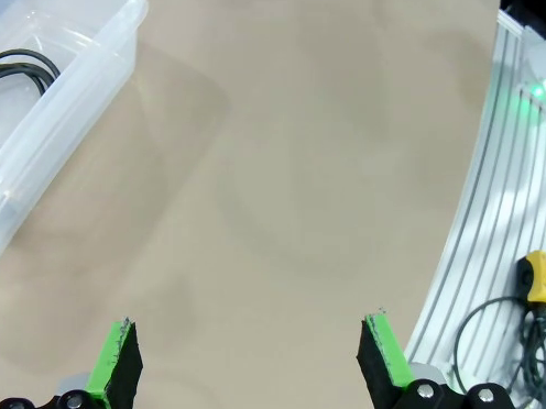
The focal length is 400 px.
Prompt: Camera-to-spot at pixel <510, 354> range?
Response: About 531 millimeters

Prompt: is the camera less than 810 millimeters away from the spot at pixel <239, 323>
Write 1 for yes and 0 for no.
Response: 1

Prompt: Report the depth value at the spot at pixel <340, 401>.
Response: About 327 millimeters

Prompt: How far does the camera sit from the spot at pixel <269, 156>?
Response: About 385 millimeters

Prompt: Estimate how far the spot at pixel <340, 401> lies from the spot at pixel <269, 156> in the physical scene.
Response: About 241 millimeters

Prompt: From the spot at pixel <196, 279>, how far is the spot at pixel <510, 354>?
Response: About 521 millimeters

Prompt: Can you tell me whether the spot at pixel <196, 279> or the spot at pixel <494, 184> is closer to the camera?
Response: The spot at pixel <196, 279>

